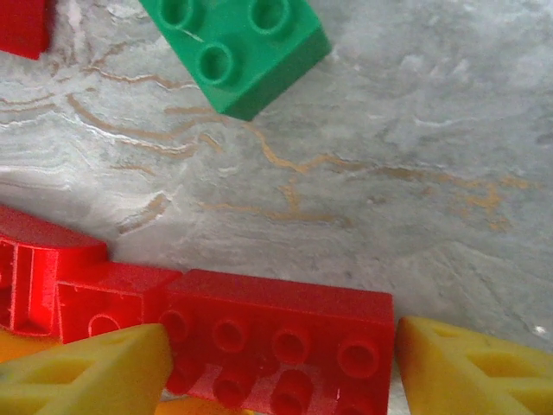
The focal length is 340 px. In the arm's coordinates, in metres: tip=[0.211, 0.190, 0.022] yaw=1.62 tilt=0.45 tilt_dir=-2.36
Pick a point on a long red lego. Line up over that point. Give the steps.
Long red lego: pixel (286, 328)
Going straight down, the gripper lands at: (281, 335)
Offset right in the picture ≈ 0.004 m
Offset up in the picture ≈ 0.007 m
Picture right, in the arm's axes = (cos(yaw), sin(yaw)) = (cos(1.62), sin(1.62)) = (-0.049, 0.999)
Picture up, in the arm's axes = (-sin(yaw), cos(yaw)) = (-0.999, -0.049)
Move = offset right × picture right + offset up × picture up = 0.004 × (-0.049, 0.999) + 0.007 × (-0.999, -0.049) = (-0.007, 0.004) m
New position = tip + move = (0.211, 0.190) + (-0.007, 0.004) = (0.204, 0.194) m
Length of the move = √((-0.007)² + 0.004²) = 0.008 m
Lined up already (within 0.02 m)? 0.008 < 0.02, so yes
